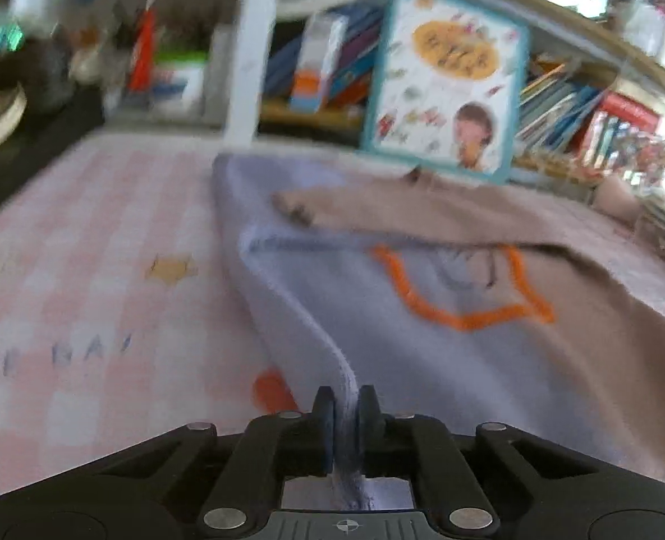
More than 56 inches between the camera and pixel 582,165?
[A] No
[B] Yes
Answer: A
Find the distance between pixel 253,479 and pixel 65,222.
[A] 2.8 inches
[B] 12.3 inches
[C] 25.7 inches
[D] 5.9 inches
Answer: B
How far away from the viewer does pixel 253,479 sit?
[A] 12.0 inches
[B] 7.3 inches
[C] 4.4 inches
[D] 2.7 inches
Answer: D
